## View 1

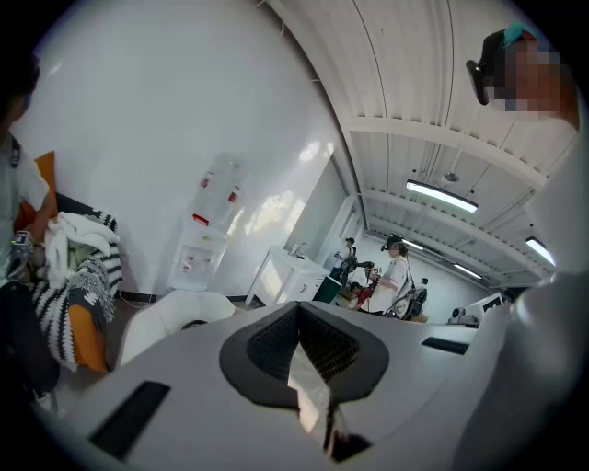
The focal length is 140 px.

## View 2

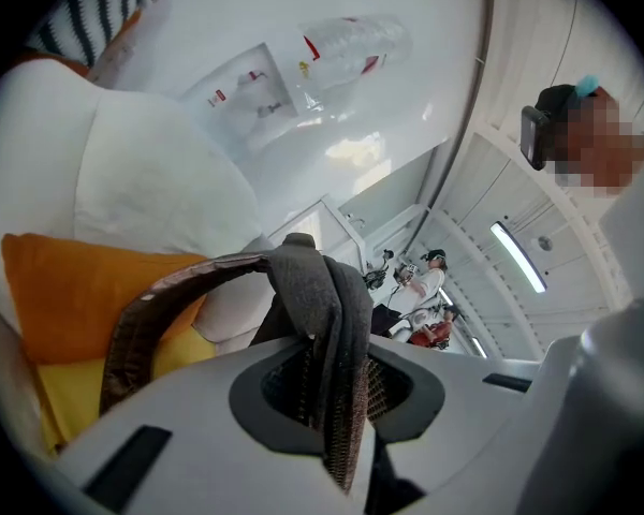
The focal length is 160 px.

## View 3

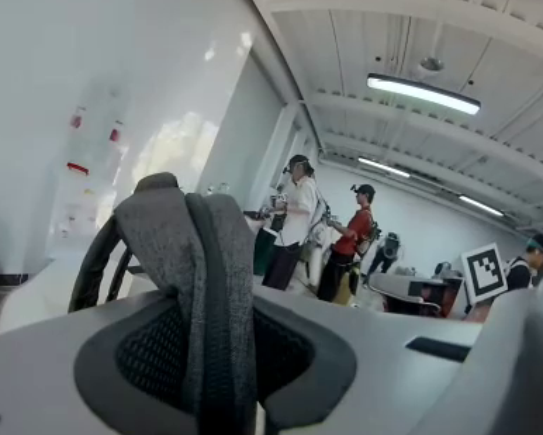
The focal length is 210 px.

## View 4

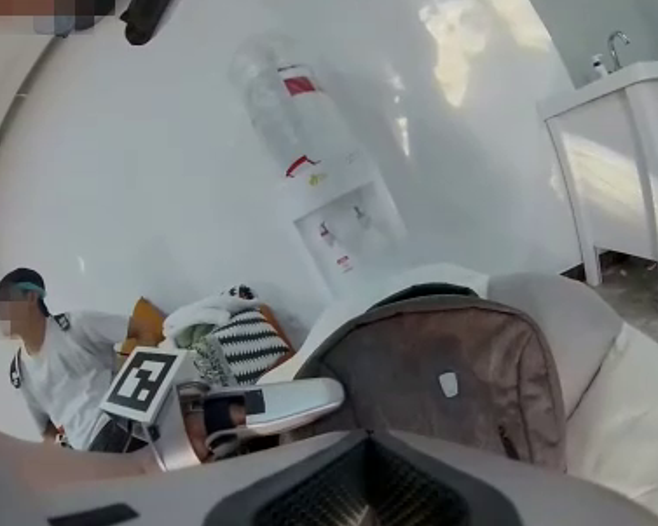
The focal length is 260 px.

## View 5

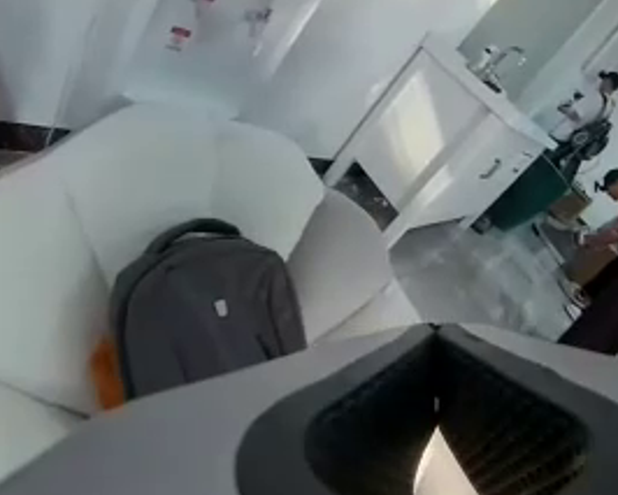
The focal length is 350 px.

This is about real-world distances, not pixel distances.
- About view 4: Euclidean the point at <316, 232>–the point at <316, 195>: 0.10 m.
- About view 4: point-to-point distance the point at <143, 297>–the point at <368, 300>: 1.26 m.
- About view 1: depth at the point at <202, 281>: 0.82 m.
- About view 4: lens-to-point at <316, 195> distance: 0.71 m.
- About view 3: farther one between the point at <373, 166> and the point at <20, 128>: The point at <373, 166>.
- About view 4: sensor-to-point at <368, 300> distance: 0.60 m.
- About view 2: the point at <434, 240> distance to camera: 3.60 m.
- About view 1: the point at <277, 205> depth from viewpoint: 1.49 m.
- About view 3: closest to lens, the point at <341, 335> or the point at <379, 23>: The point at <341, 335>.
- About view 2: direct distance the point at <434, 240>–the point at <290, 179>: 4.04 m.
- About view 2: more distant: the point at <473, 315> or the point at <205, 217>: The point at <473, 315>.
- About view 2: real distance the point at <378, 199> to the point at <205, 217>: 2.11 m.
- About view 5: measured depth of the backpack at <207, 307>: 0.49 m.
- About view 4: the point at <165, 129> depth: 1.08 m.
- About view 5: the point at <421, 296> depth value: 1.48 m.
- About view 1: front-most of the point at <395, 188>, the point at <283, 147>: The point at <283, 147>.
